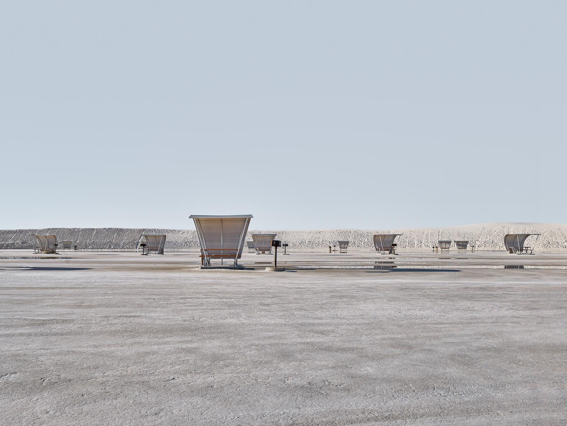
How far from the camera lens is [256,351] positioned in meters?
5.30

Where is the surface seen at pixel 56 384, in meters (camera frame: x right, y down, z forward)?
(-1.96, 1.47, 4.09)

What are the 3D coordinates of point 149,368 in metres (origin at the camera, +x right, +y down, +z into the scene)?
(-1.30, 1.50, 4.59)

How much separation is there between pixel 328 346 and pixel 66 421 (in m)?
3.04

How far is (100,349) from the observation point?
17.6 ft

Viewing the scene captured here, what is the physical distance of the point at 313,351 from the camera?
530 centimetres

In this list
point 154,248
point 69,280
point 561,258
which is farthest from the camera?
point 154,248

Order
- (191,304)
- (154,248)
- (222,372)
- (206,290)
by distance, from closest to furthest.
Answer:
(222,372) → (191,304) → (206,290) → (154,248)

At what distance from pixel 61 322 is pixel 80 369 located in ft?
9.09

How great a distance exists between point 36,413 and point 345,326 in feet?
14.1

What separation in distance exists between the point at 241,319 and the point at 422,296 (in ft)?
15.7

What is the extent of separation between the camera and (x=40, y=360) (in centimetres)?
485

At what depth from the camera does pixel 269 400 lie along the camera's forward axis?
374 cm

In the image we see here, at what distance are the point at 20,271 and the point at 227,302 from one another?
1323 cm

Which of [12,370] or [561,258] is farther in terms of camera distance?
[561,258]

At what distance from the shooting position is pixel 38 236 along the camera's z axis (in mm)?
47406

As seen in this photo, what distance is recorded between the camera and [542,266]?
23297 mm

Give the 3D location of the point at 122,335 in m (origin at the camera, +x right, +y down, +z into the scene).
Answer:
(-2.08, 1.57, 6.12)

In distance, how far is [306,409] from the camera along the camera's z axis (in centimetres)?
356

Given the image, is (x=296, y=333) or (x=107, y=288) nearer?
(x=296, y=333)

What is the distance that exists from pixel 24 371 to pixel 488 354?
4.76m

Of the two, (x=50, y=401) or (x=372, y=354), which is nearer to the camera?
(x=50, y=401)

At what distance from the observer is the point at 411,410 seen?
3.57 metres
